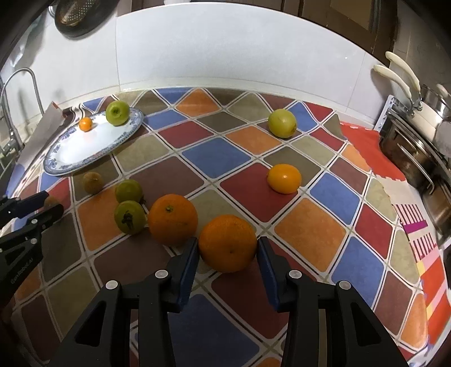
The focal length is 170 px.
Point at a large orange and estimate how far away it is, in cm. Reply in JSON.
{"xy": [227, 241], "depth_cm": 10.2}
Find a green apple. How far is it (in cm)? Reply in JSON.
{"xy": [118, 110], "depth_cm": 23.8}
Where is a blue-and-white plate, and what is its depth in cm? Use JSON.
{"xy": [90, 147], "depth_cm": 21.8}
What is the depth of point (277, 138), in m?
0.274
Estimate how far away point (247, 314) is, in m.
0.107
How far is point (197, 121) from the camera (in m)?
0.288
